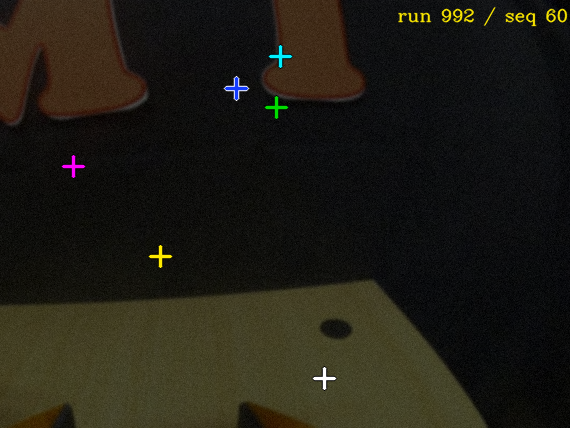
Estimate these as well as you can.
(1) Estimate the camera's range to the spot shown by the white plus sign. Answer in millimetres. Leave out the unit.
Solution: 459
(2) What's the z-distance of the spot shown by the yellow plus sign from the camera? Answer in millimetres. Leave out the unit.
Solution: 507
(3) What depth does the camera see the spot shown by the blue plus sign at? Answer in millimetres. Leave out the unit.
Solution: 416
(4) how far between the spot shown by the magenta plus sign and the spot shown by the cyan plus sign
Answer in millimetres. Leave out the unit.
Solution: 328
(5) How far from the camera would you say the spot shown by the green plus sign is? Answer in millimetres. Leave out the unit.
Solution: 442
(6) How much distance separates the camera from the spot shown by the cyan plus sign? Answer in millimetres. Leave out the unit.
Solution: 409
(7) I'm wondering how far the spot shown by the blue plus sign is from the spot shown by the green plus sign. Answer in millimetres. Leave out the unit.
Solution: 58
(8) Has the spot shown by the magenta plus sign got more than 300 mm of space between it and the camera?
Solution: Yes.
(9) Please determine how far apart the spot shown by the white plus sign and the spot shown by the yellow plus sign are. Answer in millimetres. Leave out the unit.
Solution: 336
